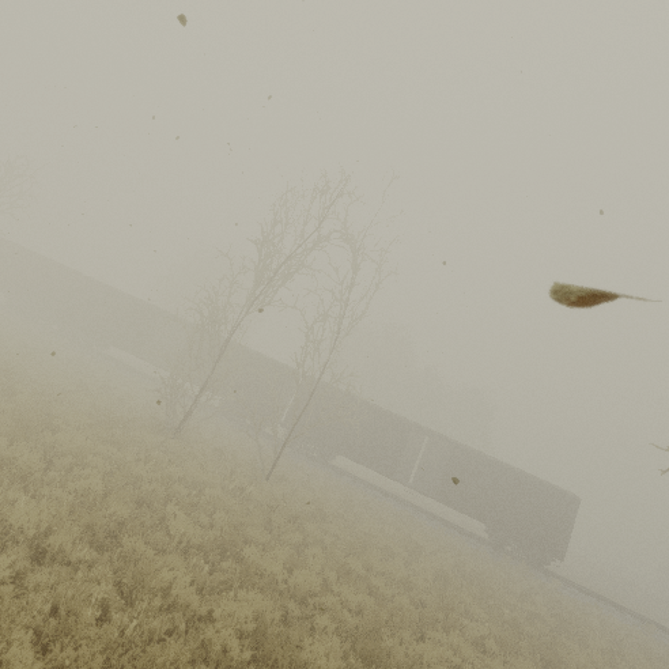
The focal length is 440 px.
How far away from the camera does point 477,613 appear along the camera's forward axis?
1265 cm

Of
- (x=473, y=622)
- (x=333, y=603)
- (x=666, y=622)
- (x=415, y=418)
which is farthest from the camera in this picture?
(x=415, y=418)

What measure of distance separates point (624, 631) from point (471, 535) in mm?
8275

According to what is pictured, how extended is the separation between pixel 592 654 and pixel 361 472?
24878 mm

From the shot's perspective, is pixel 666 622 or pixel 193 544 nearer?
pixel 193 544

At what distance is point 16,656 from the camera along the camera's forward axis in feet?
14.0

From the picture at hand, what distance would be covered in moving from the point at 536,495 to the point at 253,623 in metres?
24.5

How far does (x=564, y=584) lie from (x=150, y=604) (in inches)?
1084

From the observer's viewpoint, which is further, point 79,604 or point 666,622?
point 666,622

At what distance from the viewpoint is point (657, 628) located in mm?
24930

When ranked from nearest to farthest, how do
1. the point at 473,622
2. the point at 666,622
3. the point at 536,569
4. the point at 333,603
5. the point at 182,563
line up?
1. the point at 182,563
2. the point at 333,603
3. the point at 473,622
4. the point at 536,569
5. the point at 666,622

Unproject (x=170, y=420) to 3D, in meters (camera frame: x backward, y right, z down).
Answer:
(-19.08, -6.93, 3.64)

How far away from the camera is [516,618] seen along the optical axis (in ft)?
42.9

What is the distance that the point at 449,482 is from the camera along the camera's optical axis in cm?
2735

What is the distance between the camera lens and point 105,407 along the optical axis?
58.3ft

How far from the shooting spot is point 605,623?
20.2 m

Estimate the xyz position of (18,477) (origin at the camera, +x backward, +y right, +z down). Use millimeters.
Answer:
(-8103, -5585, 2523)

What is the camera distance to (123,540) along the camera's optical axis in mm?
7343

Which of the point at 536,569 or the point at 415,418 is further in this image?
the point at 415,418

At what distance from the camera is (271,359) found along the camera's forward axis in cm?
3064

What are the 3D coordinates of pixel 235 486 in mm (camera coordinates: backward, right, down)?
(-15221, -3290, 5095)
